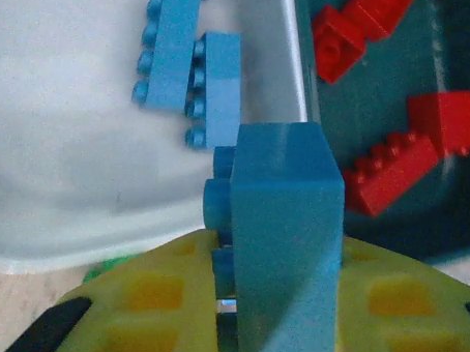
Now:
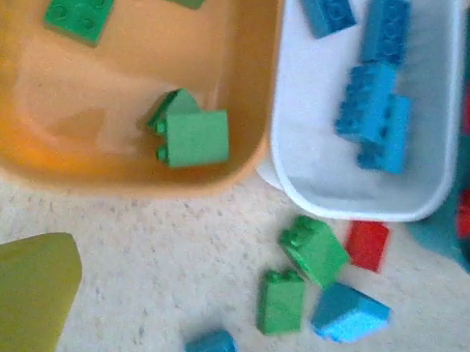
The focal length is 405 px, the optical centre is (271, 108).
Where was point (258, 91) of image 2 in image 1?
out of view
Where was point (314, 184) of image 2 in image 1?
[117, 194]
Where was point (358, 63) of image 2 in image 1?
out of view
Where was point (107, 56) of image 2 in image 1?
out of view
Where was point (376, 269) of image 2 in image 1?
hidden
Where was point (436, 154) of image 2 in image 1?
[282, 106]
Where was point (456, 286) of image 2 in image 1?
hidden
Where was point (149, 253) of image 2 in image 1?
out of view
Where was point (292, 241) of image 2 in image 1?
hidden
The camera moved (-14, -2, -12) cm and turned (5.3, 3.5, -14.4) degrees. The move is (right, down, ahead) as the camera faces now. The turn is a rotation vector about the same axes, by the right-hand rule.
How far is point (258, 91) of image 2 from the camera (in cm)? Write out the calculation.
In image 1: out of view, so can't triangulate
Depth ≈ 25.8 cm
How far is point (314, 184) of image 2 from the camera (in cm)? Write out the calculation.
In image 1: (117, 194)
Lens distortion: small
Without the rotation = (117, 194) rotated by (-5.3, -3.5, 14.4) degrees = (62, 190)
Disparity in x = 62 - 314 = -252 px
Pixels from centre = 62 - 271 = -209 px
Depth = (focal length · move right - pixels from centre · move ahead) / disparity = (405 · (-14) - (-209) · (-12)) / (-252) = (-5670 - 2508) / (-252) = -8178 / (-252) = 32.5 cm
